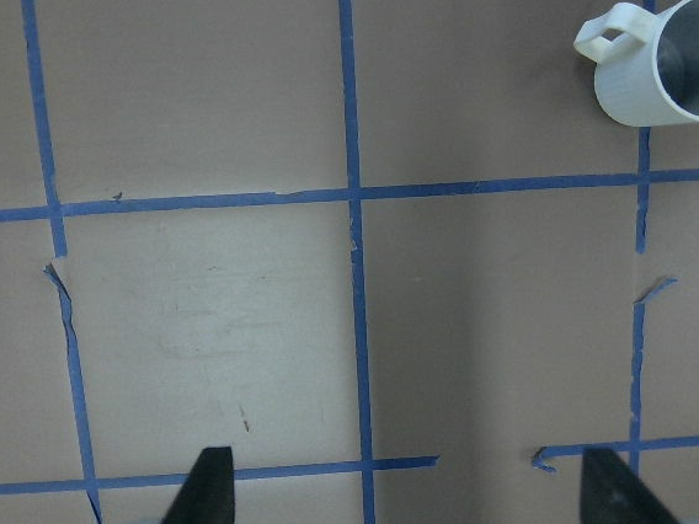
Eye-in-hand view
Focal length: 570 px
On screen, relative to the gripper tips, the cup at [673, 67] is higher.
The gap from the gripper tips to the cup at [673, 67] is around 43.5 centimetres.
